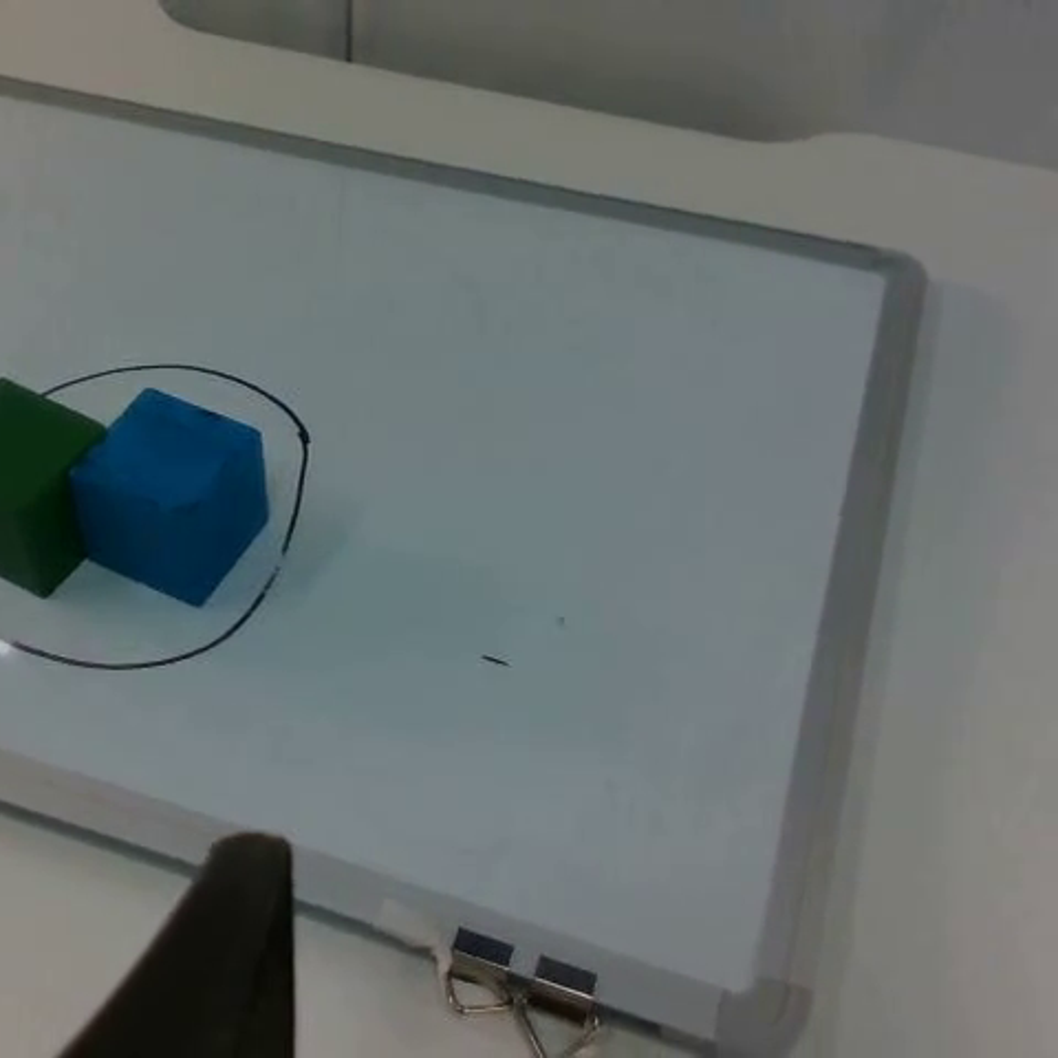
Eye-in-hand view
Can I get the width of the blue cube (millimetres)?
72 millimetres

